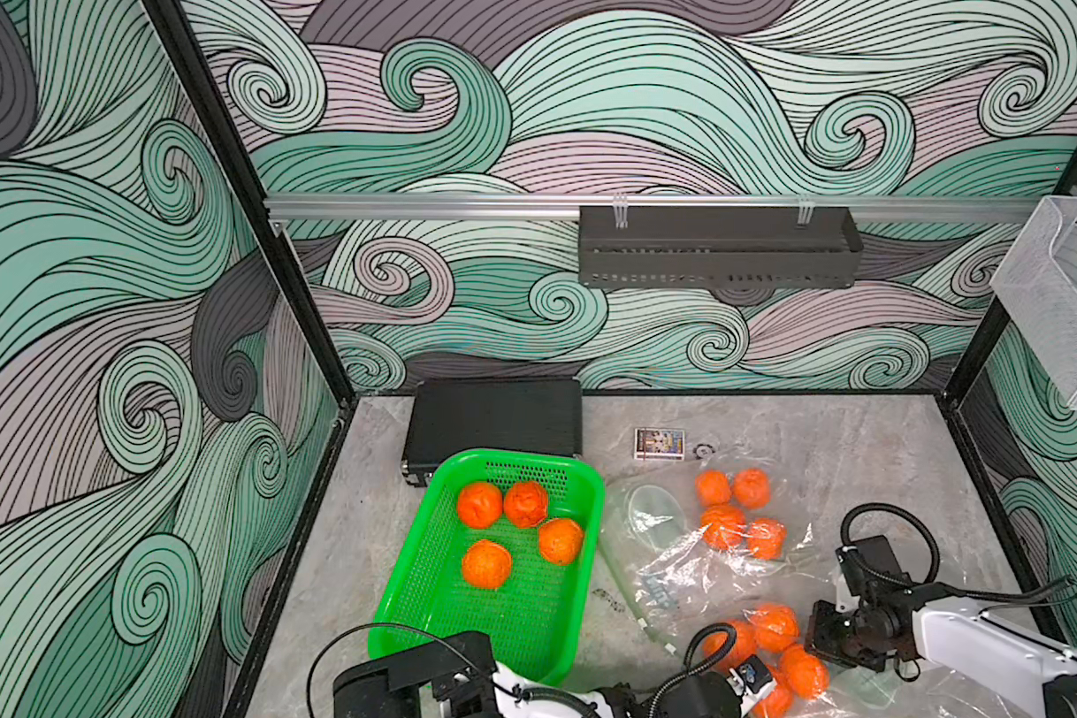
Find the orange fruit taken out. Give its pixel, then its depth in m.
(479, 504), 0.987 m
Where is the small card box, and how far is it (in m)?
(651, 444), 1.135 m
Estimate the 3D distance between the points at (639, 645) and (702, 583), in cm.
12.8
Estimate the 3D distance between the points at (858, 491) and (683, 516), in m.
0.306
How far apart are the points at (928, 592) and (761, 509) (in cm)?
40.0
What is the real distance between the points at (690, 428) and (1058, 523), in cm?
60.2
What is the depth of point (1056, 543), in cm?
100.4
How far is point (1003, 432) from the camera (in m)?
1.136
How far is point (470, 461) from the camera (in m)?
1.012
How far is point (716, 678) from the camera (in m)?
0.674
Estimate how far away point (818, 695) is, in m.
0.812
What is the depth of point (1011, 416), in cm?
111.4
